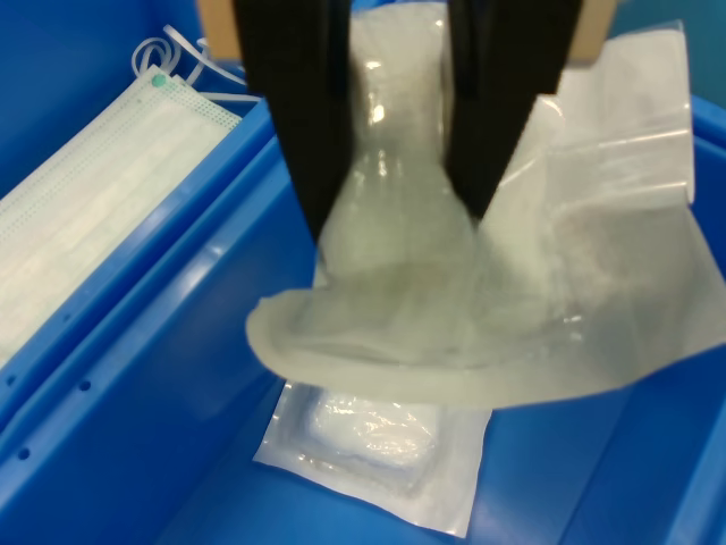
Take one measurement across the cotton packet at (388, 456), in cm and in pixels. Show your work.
Real span: about 8.1 cm
Edge pixels: (266, 432), (476, 474)
Apparent span = sqrt((476 - 266)^2 + (474 - 432)^2) = 214 px
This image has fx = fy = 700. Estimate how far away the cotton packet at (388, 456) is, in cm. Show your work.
Distance = focal length * real span / apparent span = 700 * 8.1 / 214 = 26.5 cm
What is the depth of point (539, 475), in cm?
27.0
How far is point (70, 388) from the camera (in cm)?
16.7
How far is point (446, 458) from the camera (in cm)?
26.2
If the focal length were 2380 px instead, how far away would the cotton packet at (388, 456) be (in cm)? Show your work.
Distance = focal length * real span / apparent span = 2380 * 8.1 / 214 = 90.1 cm
